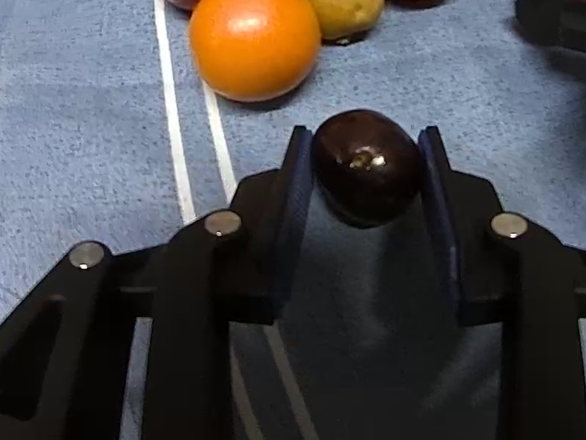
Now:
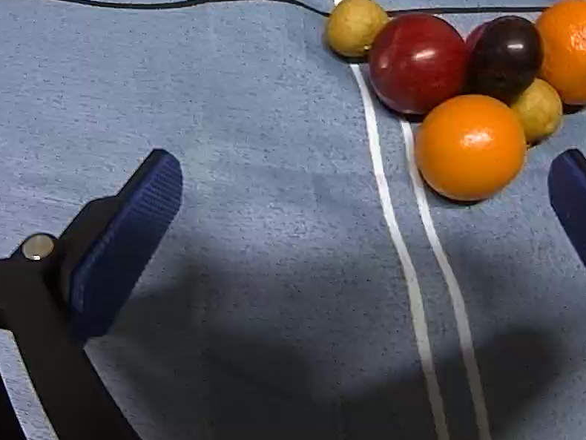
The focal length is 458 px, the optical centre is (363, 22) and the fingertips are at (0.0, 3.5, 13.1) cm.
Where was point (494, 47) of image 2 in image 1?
out of view
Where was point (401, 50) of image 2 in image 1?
out of view
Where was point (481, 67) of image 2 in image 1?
out of view
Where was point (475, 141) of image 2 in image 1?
[244, 25]
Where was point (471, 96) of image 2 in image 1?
out of view
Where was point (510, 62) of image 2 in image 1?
out of view
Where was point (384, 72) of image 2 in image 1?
out of view
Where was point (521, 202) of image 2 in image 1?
[337, 105]
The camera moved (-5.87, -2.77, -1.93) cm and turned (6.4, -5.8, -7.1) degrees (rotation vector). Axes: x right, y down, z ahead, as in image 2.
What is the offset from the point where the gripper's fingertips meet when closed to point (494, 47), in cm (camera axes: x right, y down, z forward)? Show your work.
Match in image 1: out of view, so can't triangulate
Depth ≈ 15.6 cm
Right of the camera = (x - centre x) · depth / focal length = (494 - 363) · 15.6 / 458 = 4.5 cm
Down from the camera = (y - centre y) · depth / focal length = (47 - 22) · 15.6 / 458 = 0.9 cm
From the fingertips = (right, down, depth) - fingertips = (4.5, 0.9, 15.6) - (0.0, 3.5, 13.1) = (4.5, -2.6, 2.5) cm
If I closed now, would that point be between the fingertips? no
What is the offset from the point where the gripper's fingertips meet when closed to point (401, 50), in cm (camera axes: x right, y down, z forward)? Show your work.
Match in image 1: out of view, so can't triangulate
Depth ≈ 16.2 cm
Right of the camera = (x - centre x) · depth / focal length = (401 - 363) · 16.2 / 458 = 1.3 cm
Down from the camera = (y - centre y) · depth / focal length = (50 - 22) · 16.2 / 458 = 1.0 cm
From the fingertips = (right, down, depth) - fingertips = (1.3, 1.0, 16.2) - (0.0, 3.5, 13.1) = (1.3, -2.5, 3.1) cm
If I closed now, would that point be between the fingertips? no
